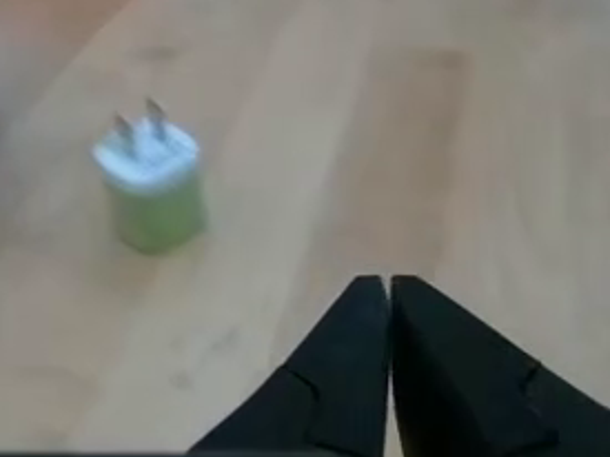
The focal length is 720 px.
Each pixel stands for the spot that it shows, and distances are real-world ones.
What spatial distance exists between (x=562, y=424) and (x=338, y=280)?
7.16 inches

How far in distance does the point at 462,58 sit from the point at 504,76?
24 mm

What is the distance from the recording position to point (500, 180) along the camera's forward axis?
0.924 feet

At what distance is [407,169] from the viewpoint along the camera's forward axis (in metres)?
0.287

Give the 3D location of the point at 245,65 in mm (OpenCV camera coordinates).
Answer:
(-29, -80, 346)

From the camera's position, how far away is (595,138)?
0.984ft

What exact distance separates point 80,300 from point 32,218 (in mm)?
48

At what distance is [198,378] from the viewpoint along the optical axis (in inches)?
8.59

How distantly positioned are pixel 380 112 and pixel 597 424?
0.263m

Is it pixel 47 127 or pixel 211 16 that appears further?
pixel 211 16

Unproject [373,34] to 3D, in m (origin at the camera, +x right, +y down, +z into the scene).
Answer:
(0.036, -0.101, 0.367)

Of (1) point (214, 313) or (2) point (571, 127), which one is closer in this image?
(1) point (214, 313)

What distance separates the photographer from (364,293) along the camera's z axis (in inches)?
3.88

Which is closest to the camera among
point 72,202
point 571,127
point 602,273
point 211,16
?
point 602,273

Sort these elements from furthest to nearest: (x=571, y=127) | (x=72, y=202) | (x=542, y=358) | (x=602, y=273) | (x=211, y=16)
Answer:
(x=211, y=16) > (x=571, y=127) > (x=72, y=202) > (x=602, y=273) > (x=542, y=358)

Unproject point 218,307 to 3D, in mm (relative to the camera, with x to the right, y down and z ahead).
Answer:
(-28, 25, 238)

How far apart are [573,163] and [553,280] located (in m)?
0.068

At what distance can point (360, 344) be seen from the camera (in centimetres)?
8.1

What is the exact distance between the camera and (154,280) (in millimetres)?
246

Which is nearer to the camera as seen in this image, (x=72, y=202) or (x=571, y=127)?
(x=72, y=202)

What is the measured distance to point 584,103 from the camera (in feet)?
1.047

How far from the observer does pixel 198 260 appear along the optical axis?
0.253 meters
